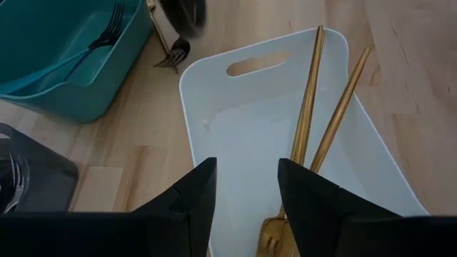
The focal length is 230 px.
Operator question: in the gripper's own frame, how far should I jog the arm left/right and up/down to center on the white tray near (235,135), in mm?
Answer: left 4 and down 34
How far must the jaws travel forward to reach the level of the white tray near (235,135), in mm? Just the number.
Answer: 133
